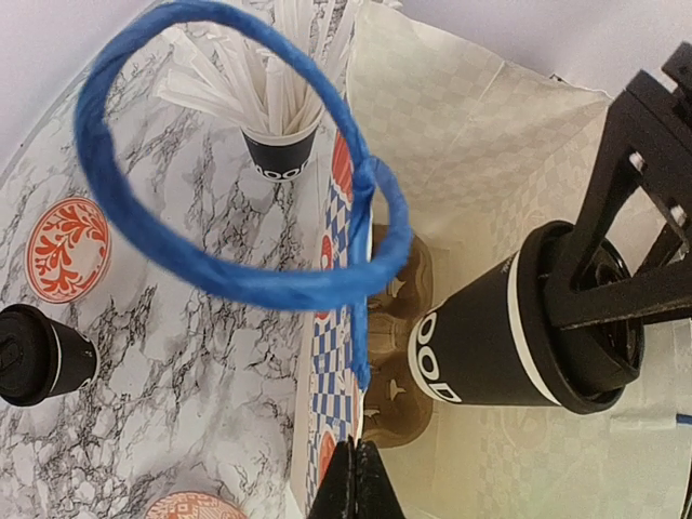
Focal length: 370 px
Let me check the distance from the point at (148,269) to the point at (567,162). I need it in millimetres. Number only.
411
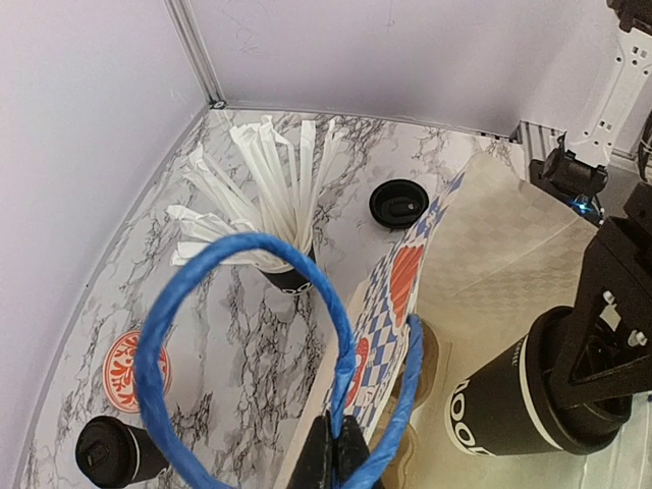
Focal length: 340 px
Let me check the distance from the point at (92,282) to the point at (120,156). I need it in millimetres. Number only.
252
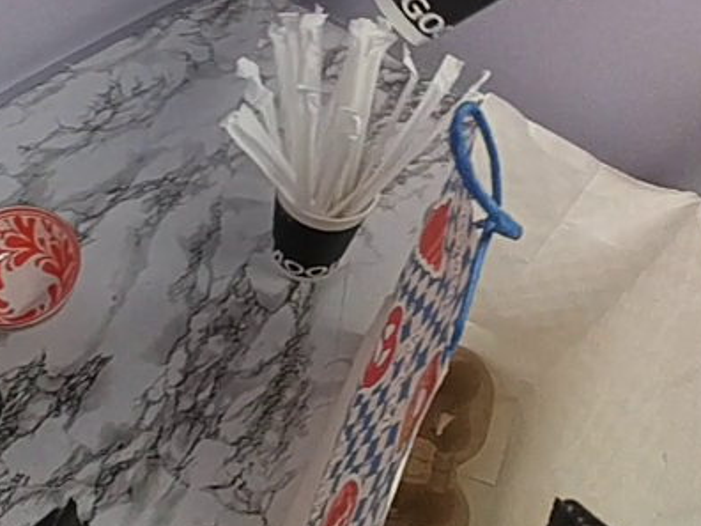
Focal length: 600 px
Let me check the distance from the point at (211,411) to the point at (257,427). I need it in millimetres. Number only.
39
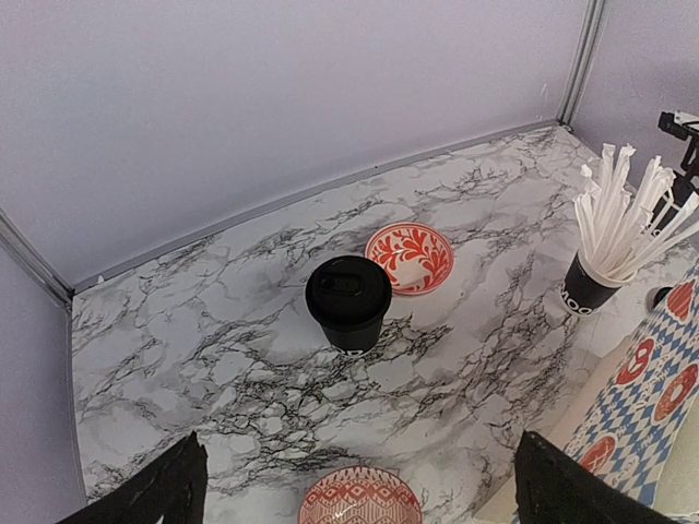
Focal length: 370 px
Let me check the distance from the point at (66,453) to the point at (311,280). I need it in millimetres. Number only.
445
